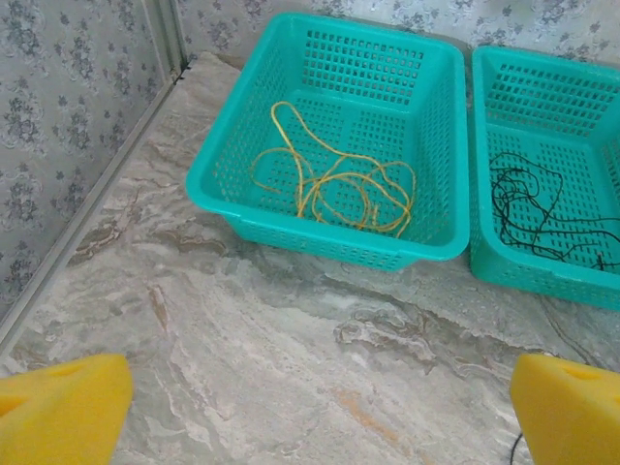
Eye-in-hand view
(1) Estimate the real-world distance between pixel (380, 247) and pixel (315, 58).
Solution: Around 13.9 inches.
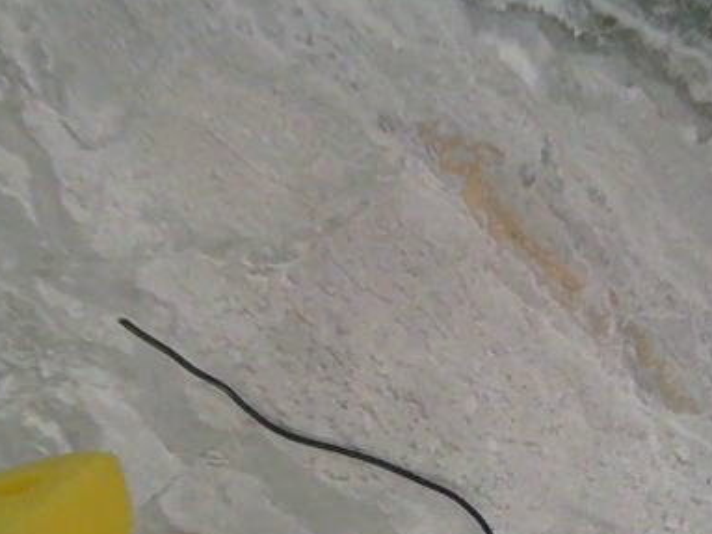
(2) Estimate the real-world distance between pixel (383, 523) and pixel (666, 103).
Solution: Around 6.4 inches.
